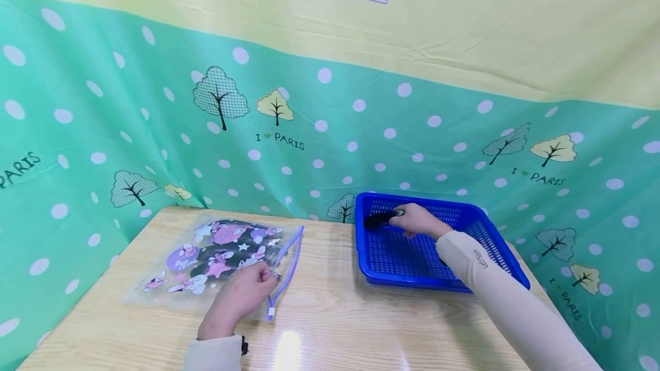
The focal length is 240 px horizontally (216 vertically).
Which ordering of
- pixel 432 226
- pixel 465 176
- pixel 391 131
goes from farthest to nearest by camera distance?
pixel 465 176 > pixel 391 131 > pixel 432 226

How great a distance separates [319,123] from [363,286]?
0.403 m

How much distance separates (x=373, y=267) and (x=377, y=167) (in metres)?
0.267

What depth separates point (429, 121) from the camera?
49.1cm

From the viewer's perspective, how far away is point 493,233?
1.920ft

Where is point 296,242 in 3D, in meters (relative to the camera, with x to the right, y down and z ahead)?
(-0.091, 0.152, 0.580)

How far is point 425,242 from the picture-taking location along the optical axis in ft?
2.136

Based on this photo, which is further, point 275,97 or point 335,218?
point 335,218

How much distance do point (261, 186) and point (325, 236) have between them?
0.726ft

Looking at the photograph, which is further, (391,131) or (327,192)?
(327,192)

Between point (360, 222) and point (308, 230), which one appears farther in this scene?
point (308, 230)

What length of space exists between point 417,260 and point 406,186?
0.687 ft

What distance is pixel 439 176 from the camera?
597mm

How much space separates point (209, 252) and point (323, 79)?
0.452 meters

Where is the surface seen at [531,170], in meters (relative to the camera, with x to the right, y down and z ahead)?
(0.460, -0.038, 0.559)

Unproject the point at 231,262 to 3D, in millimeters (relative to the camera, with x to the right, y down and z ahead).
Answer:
(-211, 176, 496)

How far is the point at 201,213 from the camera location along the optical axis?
0.654m

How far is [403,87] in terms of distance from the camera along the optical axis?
452 millimetres

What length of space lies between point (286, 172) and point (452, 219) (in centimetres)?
48.7

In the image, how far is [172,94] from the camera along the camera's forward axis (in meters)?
0.450

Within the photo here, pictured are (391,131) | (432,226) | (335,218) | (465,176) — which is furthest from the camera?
(335,218)

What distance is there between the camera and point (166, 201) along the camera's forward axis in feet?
2.119

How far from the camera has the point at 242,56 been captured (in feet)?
1.365
